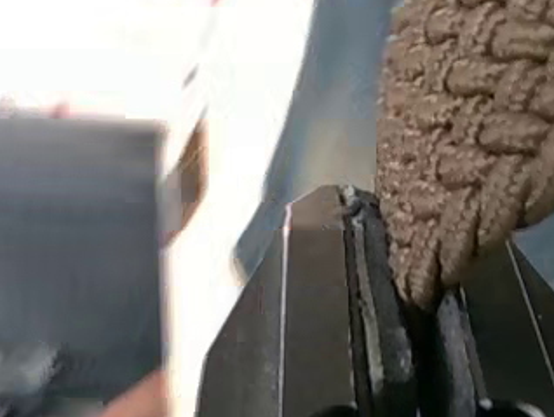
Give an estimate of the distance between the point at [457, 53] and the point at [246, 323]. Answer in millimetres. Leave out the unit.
33
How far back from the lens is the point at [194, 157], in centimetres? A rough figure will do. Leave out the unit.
84
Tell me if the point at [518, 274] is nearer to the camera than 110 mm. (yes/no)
yes
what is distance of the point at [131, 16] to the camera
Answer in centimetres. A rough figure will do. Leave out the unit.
79
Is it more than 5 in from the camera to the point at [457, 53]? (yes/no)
no
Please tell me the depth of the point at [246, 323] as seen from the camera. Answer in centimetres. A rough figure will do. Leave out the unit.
7
